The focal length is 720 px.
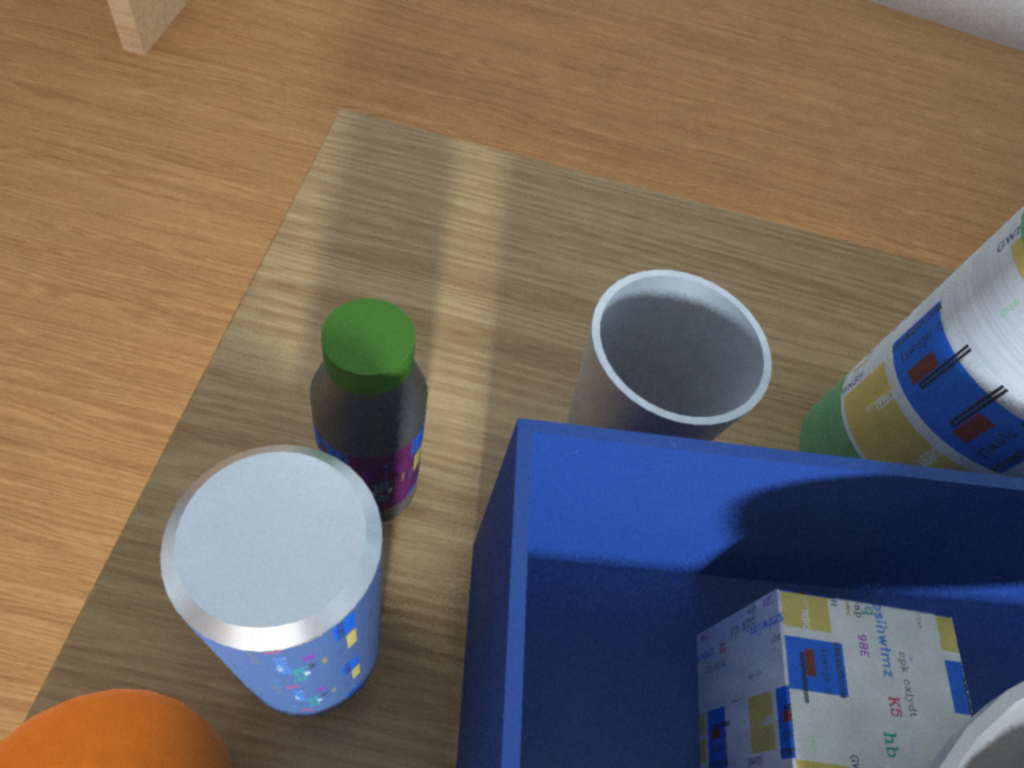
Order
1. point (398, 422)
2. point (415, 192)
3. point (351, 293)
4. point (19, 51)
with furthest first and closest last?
point (19, 51) > point (415, 192) > point (351, 293) > point (398, 422)

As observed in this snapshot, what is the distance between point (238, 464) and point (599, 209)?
31.7 centimetres

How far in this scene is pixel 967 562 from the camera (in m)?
0.30

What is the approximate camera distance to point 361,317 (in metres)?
0.23

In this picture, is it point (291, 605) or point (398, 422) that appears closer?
point (291, 605)

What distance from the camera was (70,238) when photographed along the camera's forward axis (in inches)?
51.40

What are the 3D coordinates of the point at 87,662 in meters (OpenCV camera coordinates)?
(-0.162, 0.106, 0.274)

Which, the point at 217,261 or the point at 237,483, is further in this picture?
the point at 217,261

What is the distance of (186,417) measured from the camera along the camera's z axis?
33.1cm

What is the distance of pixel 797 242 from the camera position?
18.08 inches

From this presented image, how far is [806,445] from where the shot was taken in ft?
1.22

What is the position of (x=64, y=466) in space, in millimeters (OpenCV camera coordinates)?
(-680, 125, 1091)

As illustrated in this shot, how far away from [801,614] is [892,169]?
6.195ft

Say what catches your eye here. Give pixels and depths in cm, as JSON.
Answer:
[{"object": "bottle", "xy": [371, 399], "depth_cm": 23.8}, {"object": "cup", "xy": [670, 358], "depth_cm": 32.0}]

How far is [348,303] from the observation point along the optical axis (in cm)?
23.7

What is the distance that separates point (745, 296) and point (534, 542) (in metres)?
0.22

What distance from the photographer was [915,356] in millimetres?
296

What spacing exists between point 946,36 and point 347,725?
8.729 feet
